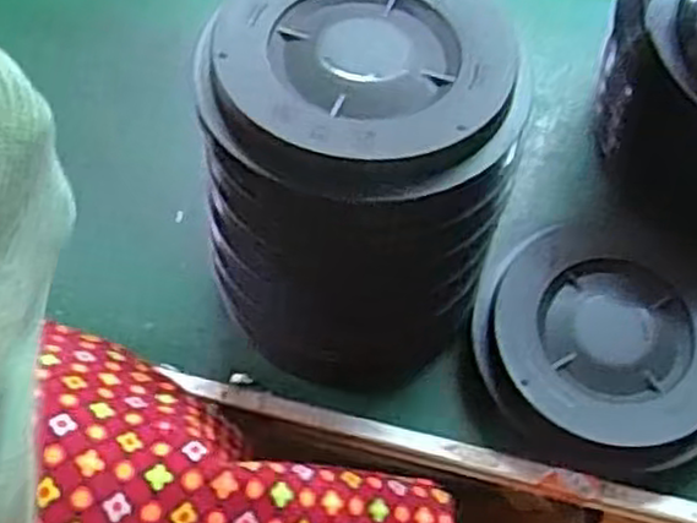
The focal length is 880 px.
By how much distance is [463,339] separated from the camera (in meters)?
0.404

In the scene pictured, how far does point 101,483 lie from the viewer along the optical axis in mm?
269

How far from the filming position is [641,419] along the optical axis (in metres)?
0.377

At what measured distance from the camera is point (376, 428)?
400 mm

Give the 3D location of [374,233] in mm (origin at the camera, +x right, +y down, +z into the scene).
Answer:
(12, -13, 399)

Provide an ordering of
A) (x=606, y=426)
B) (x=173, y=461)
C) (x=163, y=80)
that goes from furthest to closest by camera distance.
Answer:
1. (x=163, y=80)
2. (x=606, y=426)
3. (x=173, y=461)

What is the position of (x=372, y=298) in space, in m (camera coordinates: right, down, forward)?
(0.011, 0.017, 0.407)

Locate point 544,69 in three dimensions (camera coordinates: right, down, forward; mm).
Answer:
(110, -107, 497)

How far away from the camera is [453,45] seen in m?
0.326

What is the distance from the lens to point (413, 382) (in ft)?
1.342

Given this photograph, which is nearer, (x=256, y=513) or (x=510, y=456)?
(x=256, y=513)

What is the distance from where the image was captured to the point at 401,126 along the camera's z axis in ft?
0.989

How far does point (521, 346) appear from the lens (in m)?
0.394

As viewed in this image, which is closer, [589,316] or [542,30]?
[589,316]

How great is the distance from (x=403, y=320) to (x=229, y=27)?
157 millimetres

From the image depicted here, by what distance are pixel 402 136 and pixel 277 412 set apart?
0.528 feet

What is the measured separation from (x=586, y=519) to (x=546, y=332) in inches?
3.63

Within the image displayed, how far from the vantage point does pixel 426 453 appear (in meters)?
0.397

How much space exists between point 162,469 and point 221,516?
2.5 centimetres

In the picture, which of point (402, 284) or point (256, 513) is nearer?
point (256, 513)

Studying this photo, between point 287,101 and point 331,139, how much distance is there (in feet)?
0.080

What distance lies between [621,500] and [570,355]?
6.7cm

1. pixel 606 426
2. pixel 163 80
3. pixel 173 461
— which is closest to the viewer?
pixel 173 461
